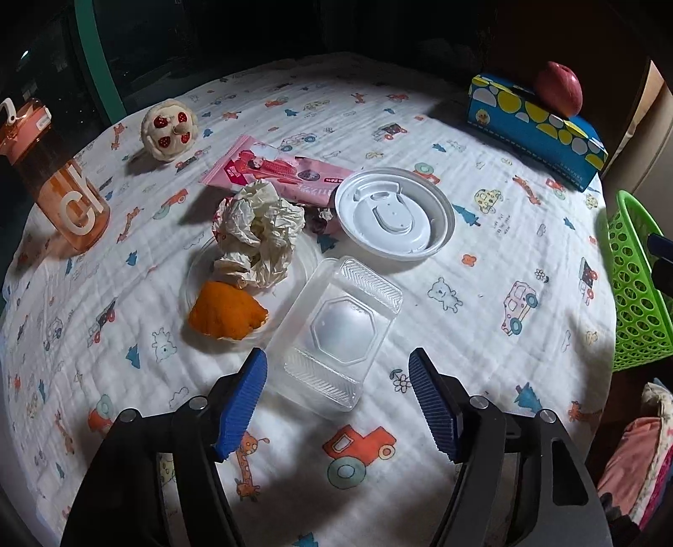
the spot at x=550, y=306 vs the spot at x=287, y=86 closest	The spot at x=550, y=306.
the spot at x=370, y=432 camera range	5.2 inches.
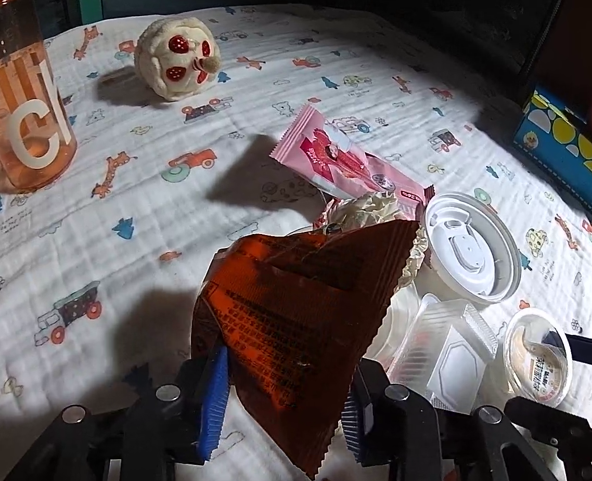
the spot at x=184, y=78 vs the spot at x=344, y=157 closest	The spot at x=344, y=157.
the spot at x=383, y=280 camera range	3.5 inches.
